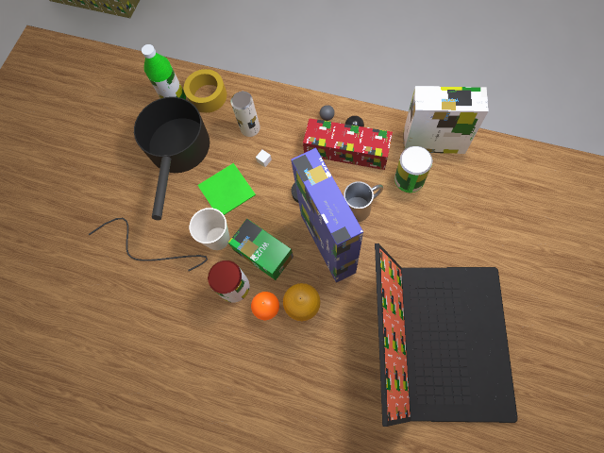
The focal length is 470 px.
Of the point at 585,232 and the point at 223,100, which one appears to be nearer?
the point at 585,232

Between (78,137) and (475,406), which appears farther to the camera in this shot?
(78,137)

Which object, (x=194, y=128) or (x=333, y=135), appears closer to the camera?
(x=333, y=135)

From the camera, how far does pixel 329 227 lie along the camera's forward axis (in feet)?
2.759

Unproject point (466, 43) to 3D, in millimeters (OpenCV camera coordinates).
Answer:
(708, -785, 2043)

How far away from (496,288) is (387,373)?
1.233ft

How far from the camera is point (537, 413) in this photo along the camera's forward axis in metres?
0.993

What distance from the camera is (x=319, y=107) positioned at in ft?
4.185

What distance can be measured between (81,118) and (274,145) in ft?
1.793

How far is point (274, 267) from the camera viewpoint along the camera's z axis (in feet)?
3.501

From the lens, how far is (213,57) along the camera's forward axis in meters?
2.103

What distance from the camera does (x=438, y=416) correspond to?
39.06 inches

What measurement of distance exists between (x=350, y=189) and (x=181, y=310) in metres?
0.488

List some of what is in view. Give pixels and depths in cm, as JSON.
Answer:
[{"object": "box", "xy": [327, 215], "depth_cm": 84.9}, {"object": "can", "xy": [228, 281], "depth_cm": 101.6}, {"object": "pot", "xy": [171, 136], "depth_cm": 126.9}, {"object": "mug", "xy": [360, 198], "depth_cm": 117.5}]

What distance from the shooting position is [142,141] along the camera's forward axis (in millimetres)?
1214

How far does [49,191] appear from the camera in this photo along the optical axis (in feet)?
4.074

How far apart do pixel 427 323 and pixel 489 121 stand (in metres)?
1.168

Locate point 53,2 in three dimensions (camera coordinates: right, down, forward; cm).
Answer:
(-118.9, -107.2, 227.1)
